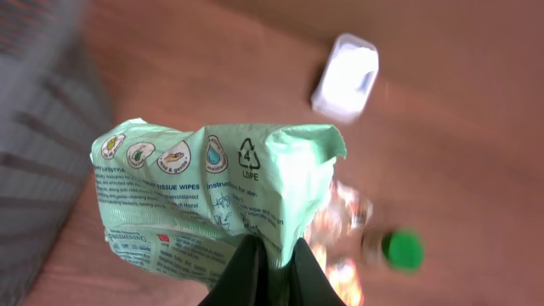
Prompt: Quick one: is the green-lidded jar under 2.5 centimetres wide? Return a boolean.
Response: false

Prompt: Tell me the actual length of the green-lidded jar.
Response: In real life, the green-lidded jar is about 10.1 centimetres long.

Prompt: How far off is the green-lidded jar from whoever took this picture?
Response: The estimated depth of the green-lidded jar from the camera is 44.6 centimetres.

